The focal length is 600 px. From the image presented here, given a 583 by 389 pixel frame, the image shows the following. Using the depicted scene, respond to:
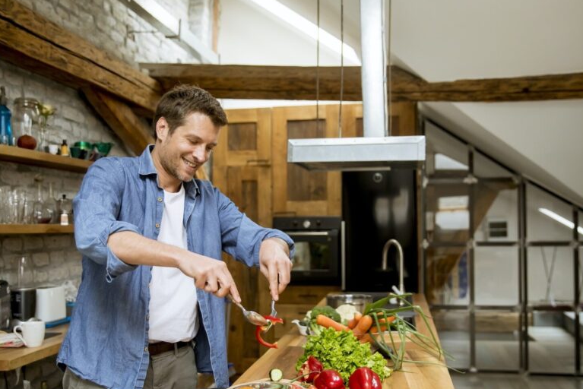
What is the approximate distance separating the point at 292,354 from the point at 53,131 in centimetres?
250

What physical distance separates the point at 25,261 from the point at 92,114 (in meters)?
1.34

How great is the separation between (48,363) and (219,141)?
2.72 metres

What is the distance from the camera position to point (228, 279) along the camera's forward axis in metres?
1.50

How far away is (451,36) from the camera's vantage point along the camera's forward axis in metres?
4.60

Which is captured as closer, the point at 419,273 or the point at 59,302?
the point at 59,302

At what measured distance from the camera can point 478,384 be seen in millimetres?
5471

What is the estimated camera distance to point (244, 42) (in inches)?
276

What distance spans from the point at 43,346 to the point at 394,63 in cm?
366

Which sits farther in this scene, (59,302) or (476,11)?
(476,11)

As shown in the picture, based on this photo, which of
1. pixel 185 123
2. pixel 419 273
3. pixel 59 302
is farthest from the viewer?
pixel 419 273

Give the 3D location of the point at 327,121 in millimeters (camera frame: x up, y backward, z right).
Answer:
(680, -5628, 331)

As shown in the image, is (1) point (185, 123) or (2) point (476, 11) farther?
(2) point (476, 11)

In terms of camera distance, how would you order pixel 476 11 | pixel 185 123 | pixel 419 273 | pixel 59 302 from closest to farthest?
pixel 185 123, pixel 59 302, pixel 476 11, pixel 419 273

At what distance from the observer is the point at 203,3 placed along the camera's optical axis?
22.1ft

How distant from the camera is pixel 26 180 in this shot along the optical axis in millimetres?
3804

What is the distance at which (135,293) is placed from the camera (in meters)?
1.82

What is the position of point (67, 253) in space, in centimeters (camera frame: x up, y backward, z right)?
(-42, -426, -161)

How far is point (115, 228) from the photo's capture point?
5.15ft

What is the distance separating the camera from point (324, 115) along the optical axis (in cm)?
565

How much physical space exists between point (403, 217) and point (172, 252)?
161 inches

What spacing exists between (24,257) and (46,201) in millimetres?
382

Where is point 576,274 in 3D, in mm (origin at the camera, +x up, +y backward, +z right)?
(-790, -5939, 2799)
